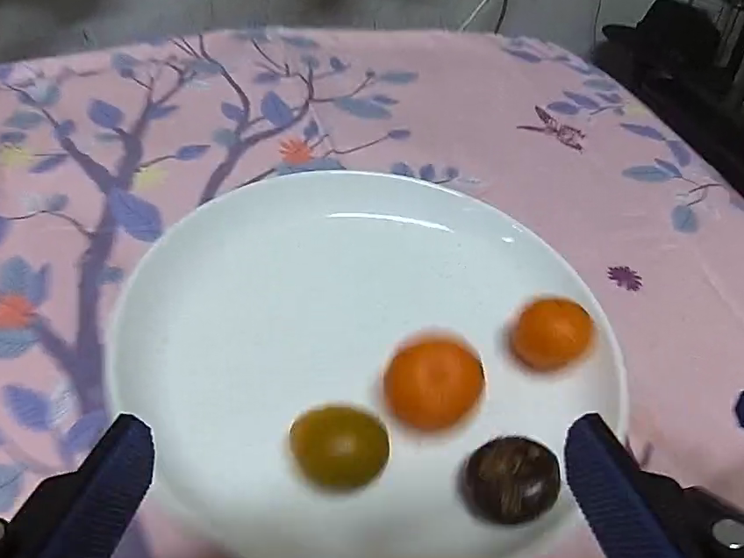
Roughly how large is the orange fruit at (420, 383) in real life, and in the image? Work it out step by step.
Actual span ≈ 4.4 cm
Opposite edges: (383, 383), (482, 383)
Span in the image = 482 − 383 = 99 px
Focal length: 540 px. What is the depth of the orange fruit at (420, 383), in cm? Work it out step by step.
Distance = focal length × actual span / span in the image = 540 × 4.4 / 99 = 24.0 cm
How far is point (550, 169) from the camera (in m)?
0.434
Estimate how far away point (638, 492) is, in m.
0.080
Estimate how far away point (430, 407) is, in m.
0.228
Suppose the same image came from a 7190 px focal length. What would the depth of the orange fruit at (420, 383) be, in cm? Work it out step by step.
Distance = focal length × actual span / span in the image = 7190 × 4.4 / 99 = 319.6 cm
